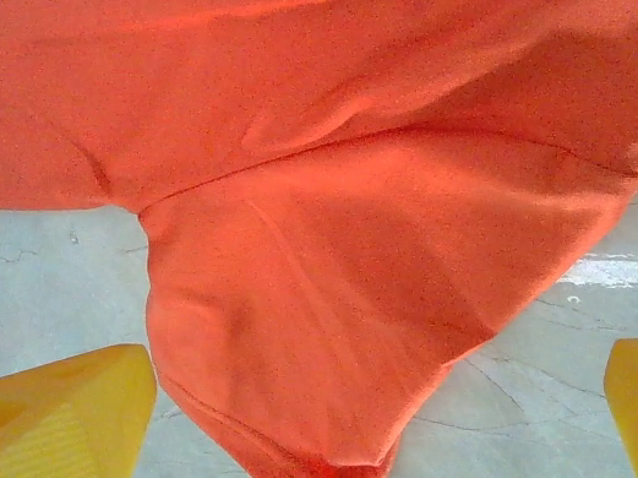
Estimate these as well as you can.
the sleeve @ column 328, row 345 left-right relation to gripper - left
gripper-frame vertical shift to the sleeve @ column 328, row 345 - 0.056 m down
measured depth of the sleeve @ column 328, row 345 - 0.174 m
